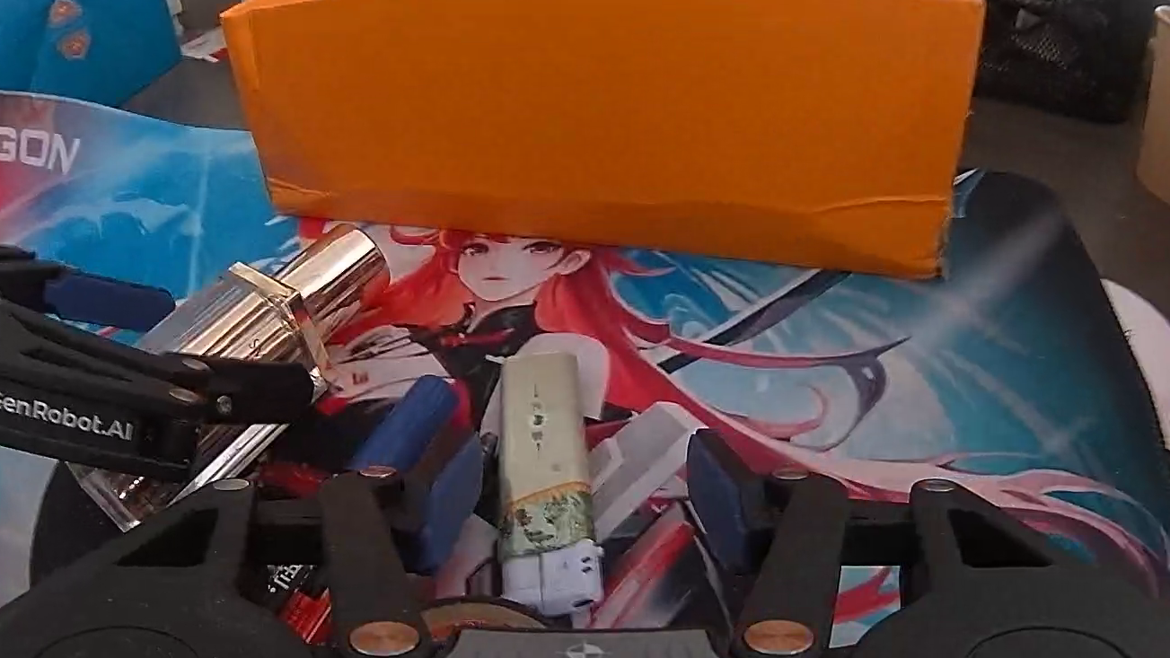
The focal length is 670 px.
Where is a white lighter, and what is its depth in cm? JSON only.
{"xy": [551, 568], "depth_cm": 14.4}
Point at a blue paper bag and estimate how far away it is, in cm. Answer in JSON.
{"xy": [67, 13], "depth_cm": 43.9}
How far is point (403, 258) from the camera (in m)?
0.261
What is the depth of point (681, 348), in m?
0.209
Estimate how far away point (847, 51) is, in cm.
17.7
